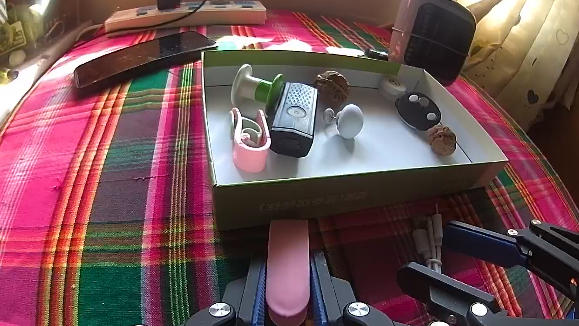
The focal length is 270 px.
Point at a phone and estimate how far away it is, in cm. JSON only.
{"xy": [122, 65], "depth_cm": 21.3}
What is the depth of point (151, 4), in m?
0.401
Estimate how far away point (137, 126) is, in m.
0.177
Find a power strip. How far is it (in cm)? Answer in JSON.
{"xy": [240, 12], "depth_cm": 33.8}
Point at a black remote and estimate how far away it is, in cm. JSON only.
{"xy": [291, 124], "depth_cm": 16.3}
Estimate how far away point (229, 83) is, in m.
0.220
